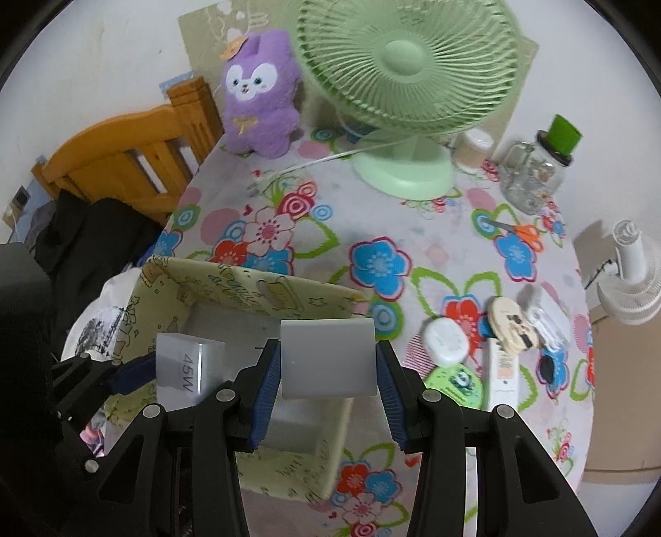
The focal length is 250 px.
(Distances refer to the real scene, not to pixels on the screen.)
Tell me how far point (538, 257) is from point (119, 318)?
78.7 cm

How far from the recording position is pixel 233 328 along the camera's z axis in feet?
0.830

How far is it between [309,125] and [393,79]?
0.307 meters

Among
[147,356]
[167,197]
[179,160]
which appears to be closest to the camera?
[147,356]

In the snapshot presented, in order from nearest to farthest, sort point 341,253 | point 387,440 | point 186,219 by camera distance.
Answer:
1. point 387,440
2. point 341,253
3. point 186,219

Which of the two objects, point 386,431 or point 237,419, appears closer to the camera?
point 237,419

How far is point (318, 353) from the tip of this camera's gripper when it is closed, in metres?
0.015

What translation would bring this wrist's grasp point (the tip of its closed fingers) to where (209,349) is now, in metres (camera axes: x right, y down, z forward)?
(-0.070, 0.002, 0.004)

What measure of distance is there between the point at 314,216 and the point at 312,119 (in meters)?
0.241

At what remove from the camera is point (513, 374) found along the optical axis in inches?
8.43

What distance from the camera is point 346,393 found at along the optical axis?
0.363 feet

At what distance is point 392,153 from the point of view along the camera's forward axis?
345mm

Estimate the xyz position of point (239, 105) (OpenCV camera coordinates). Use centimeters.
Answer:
(-13.4, -26.9, 29.9)

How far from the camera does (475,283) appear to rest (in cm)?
28.2

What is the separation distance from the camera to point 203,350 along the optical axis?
129 millimetres

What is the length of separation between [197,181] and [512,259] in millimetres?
512

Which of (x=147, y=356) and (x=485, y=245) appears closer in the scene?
(x=147, y=356)

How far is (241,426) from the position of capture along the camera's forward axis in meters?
0.066

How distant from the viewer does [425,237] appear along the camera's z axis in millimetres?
310

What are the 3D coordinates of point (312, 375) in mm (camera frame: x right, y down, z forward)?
(-7, 43, 113)

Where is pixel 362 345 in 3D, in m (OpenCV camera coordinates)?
(0.016, 0.029, 0.116)

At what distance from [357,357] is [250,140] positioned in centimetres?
37.7

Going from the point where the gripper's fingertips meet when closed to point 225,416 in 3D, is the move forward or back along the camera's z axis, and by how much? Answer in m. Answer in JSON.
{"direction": "back", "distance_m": 0.062}

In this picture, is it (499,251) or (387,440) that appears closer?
(387,440)

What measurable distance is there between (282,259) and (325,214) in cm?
8.5

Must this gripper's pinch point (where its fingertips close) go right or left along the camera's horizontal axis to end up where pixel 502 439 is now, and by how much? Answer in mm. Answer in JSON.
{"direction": "right", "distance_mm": 48}

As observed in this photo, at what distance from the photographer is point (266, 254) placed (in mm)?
303
